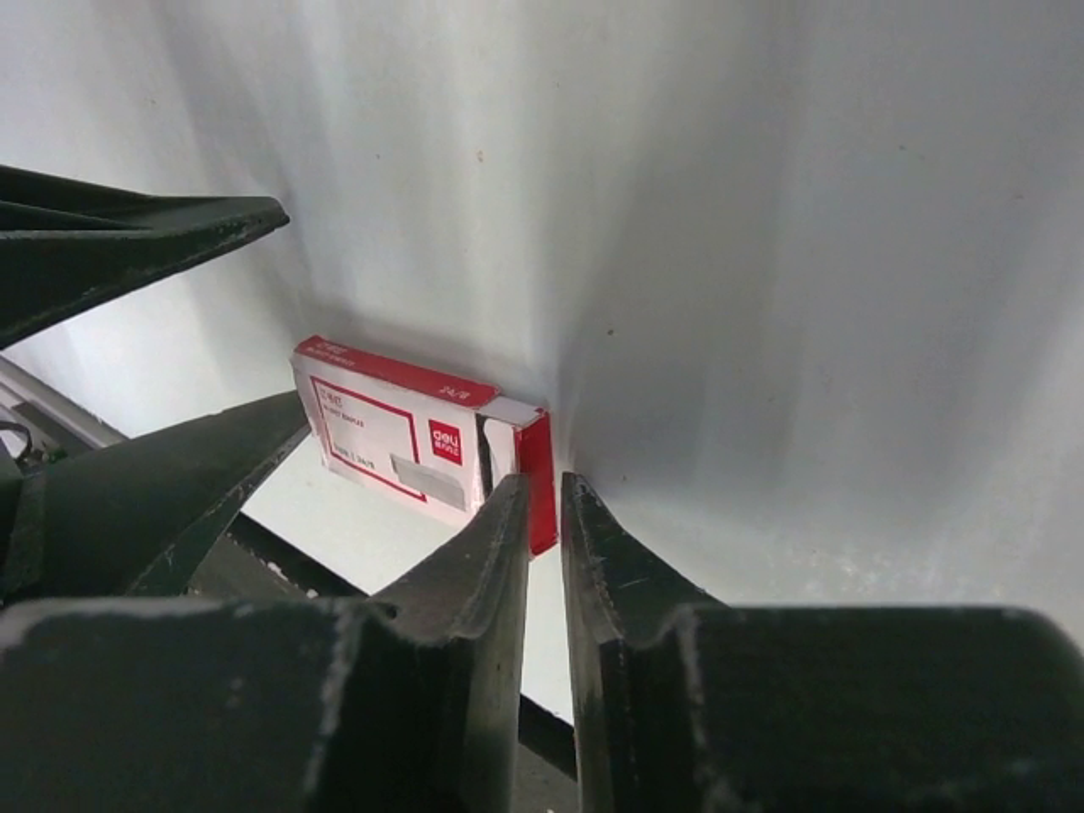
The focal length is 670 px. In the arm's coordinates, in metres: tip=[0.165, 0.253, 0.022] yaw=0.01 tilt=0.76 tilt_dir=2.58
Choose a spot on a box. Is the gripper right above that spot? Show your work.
Box: at (424, 436)
Spot straight below the gripper: (544, 486)
Offset right in the picture: about -0.028 m
Offset up in the picture: about 0.007 m
Picture right, in the arm's axes = (cos(yaw), sin(yaw)) = (cos(0.01), sin(0.01)) = (1.000, 0.010)
Picture up, in the arm's axes = (-sin(yaw), cos(yaw)) = (-0.010, 1.000)
Move = offset right * picture right + offset up * picture up = -0.028 * (1.000, 0.010) + 0.007 * (-0.010, 1.000) = (-0.028, 0.007) m
Target = tip + move = (0.165, 0.253) + (-0.028, 0.007) = (0.137, 0.260) m
Length of the move = sqrt((-0.028)^2 + 0.007^2) = 0.029 m
Lined up (within 0.02 m)? 0.029 >= 0.02, so no
